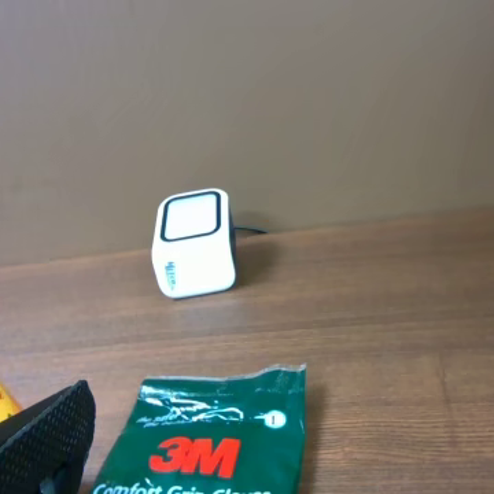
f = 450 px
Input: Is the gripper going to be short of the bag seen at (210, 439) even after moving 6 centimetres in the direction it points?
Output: Yes
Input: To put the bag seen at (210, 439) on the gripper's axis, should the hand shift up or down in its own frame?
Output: It's down in the gripper's frame.
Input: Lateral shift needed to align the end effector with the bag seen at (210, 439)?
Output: Close to 0.068 metres left.
